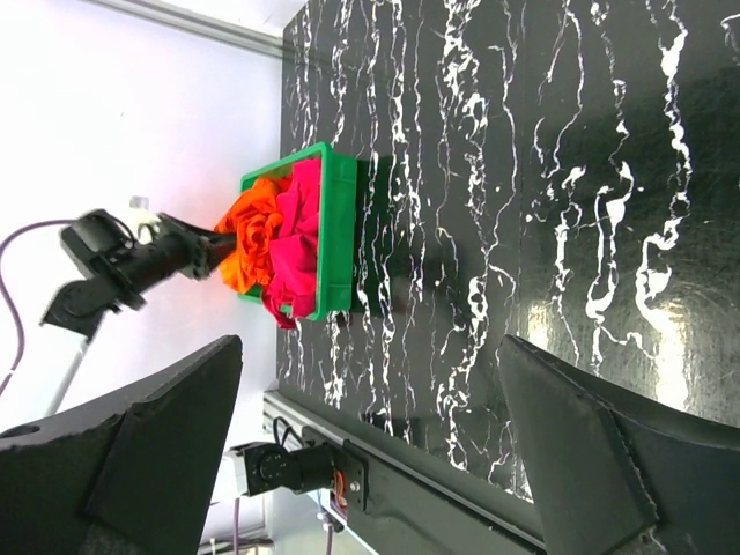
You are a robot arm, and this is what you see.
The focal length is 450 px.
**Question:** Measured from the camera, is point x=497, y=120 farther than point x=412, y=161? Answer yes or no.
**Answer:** No.

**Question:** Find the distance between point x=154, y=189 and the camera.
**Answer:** 838 mm.

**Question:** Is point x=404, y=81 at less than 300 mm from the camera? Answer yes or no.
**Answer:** No.

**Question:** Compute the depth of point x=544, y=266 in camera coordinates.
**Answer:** 395 mm.

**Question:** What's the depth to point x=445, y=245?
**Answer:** 500 mm.

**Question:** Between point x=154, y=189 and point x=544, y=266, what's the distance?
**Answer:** 731 mm.

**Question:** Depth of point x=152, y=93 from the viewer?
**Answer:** 826 mm.

